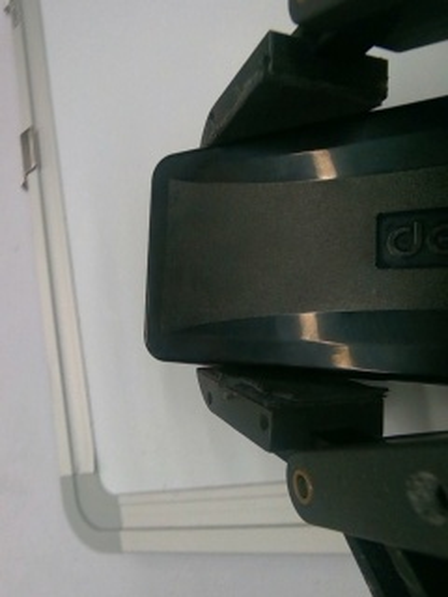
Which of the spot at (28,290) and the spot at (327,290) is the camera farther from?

spot at (28,290)

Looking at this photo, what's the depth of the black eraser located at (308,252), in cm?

7.5

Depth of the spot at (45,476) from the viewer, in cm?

16.4

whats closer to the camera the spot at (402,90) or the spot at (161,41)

spot at (402,90)

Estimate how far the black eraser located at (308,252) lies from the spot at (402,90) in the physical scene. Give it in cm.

5.2

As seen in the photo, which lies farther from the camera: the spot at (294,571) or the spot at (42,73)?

spot at (42,73)

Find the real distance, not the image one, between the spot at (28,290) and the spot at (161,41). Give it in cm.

11.5

